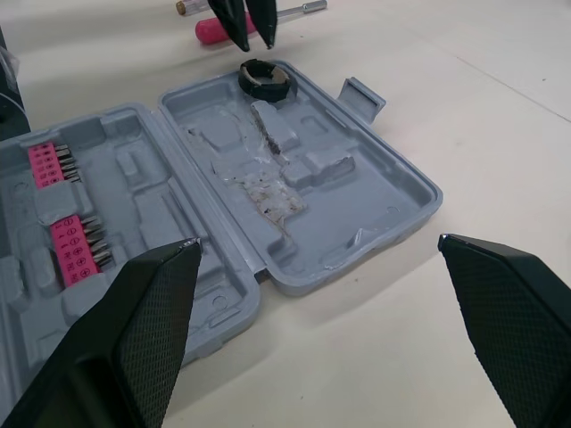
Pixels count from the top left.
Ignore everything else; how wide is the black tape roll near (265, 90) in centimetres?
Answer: about 4.4 cm
